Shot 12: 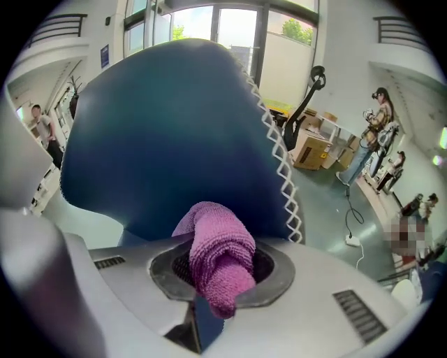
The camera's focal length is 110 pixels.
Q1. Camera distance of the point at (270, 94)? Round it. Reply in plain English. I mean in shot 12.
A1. Maybe 1.5 m.

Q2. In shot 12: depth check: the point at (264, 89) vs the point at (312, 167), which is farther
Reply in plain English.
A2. My answer is the point at (264, 89).

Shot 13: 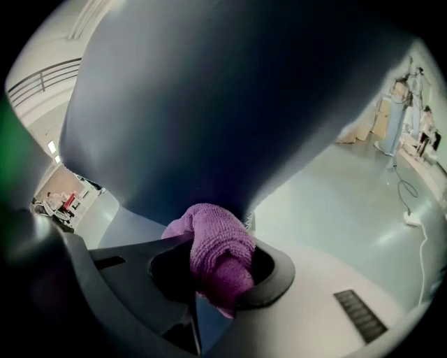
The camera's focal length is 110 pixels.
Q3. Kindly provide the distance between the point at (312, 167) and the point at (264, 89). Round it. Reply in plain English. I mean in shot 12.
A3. Best guess: 1.5 m.

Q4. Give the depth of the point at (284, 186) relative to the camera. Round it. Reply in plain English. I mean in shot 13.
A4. 0.7 m or so.

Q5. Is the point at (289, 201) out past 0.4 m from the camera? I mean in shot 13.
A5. Yes.

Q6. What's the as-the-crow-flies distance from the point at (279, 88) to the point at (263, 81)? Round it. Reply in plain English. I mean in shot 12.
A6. Around 0.3 m.

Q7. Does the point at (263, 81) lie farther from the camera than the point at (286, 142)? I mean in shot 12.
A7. Yes.

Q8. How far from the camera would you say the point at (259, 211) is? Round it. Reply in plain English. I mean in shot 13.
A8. The depth is 0.6 m.

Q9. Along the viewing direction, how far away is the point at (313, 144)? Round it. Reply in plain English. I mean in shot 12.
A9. The camera is 1.1 m from the point at (313, 144).

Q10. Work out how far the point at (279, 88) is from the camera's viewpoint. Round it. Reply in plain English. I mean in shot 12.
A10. The camera is 1.4 m from the point at (279, 88).

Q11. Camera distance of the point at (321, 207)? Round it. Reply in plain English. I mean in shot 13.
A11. Around 0.5 m.

